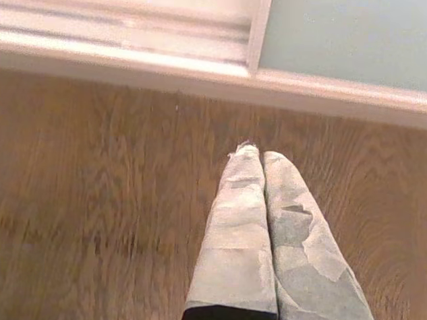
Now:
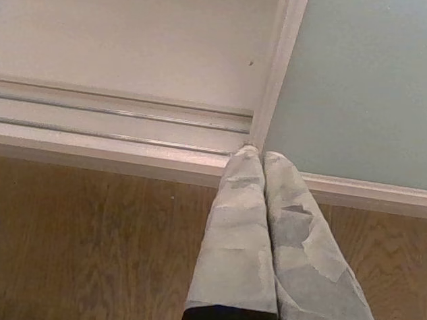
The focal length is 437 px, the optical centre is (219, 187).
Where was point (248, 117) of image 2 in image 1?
[246, 27]
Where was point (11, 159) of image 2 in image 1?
[22, 71]
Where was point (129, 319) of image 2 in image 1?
[136, 217]
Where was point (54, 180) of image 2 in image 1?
[63, 90]
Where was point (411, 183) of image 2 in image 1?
[405, 84]
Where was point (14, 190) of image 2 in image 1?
[25, 100]
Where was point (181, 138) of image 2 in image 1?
[185, 46]
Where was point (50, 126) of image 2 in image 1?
[59, 35]
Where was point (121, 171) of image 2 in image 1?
[128, 82]
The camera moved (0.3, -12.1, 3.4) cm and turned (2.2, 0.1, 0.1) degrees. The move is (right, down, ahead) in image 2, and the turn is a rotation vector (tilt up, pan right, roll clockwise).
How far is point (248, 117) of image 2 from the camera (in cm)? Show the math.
Match in image 1: (246, 27)
Lens distortion: small
Without the rotation = (246, 27) rotated by (-2.2, -0.1, -0.1) degrees = (245, 46)
Disparity in y = 46 - 117 = -71 px
Pixels from centre = 46 - 187 = -141 px
Depth = (focal length · move down - pixels from centre · move ahead) / disparity = (437 · (-12.1) - (-141) · 3.4) / (-71) = (-5287.7 - (-479.4)) / (-71) = -4808.3 / (-71) = 67.7 cm
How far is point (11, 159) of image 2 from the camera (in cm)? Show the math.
Match in image 1: (22, 71)
Lens distortion: small
Without the rotation = (22, 71) rotated by (-2.2, -0.1, -0.1) degrees = (23, 89)
Disparity in y = 89 - 159 = -70 px
Pixels from centre = 89 - 187 = -98 px
Depth = (focal length · move down - pixels from centre · move ahead) / disparity = (437 · (-12.1) - (-98) · 3.4) / (-70) = (-5287.7 - (-333.2)) / (-70) = -4954.5 / (-70) = 70.8 cm
